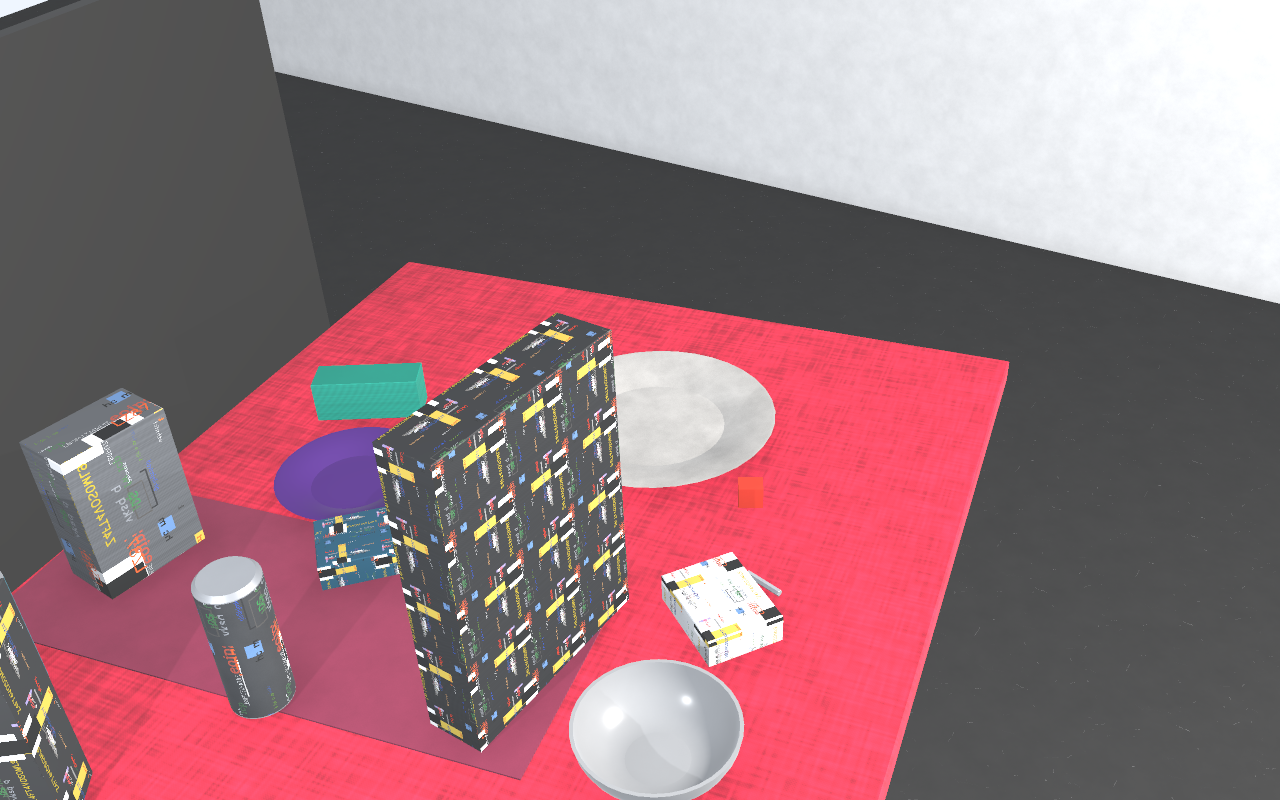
From the camera, how far is the box near 354,548? (in feet)
About 3.6 ft

What's the as-the-crow-flies distance from the plate near 332,475 to point 441,307? (in feet)
About 1.2 ft

How far is point 640,296 from the bowl near 656,730? (in feet)
About 7.4 ft

please estimate depth for point 313,443
(in feet)
About 4.1 ft

Give an estimate of the distance between the box near 354,548 and point 1223,222. (in feet)
About 8.4 ft

What distance separates the bowl near 656,730 from the camera? (in feet)
About 3.1 ft

depth from camera for the plate near 332,475
(in feet)
About 4.0 ft

